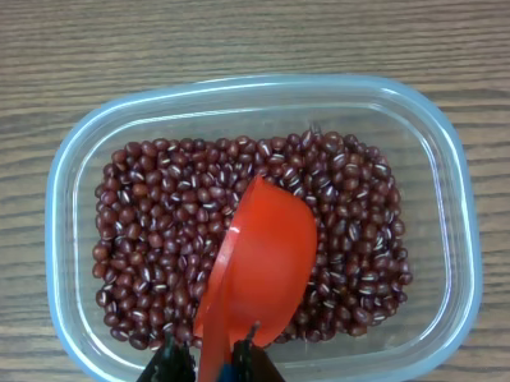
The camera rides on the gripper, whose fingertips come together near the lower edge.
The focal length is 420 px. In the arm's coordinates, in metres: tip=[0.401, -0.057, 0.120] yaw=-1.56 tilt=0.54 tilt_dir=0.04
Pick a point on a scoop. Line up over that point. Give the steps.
Scoop: at (265, 261)
Spot straight below the gripper: (219, 366)
Error right in the image ≈ 0.013 m
Error up in the image ≈ 0.024 m
Image right, in the arm's axes = (cos(yaw), sin(yaw)) = (cos(-1.56), sin(-1.56)) = (0.011, -1.000)
Image up, in the arm's axes = (-sin(yaw), cos(yaw)) = (1.000, 0.011)
Move = error right × image right + error up × image up = 0.013 × (0.011, -1.000) + 0.024 × (1.000, 0.011) = (0.024, -0.013) m
Target = tip + move = (0.401, -0.057) + (0.024, -0.013) = (0.425, -0.070) m
Distance to move = √(0.024² + (-0.013)²) = 0.027 m
Lined up before moving (within 0.02 m)? 0.027 ≥ 0.02, so no
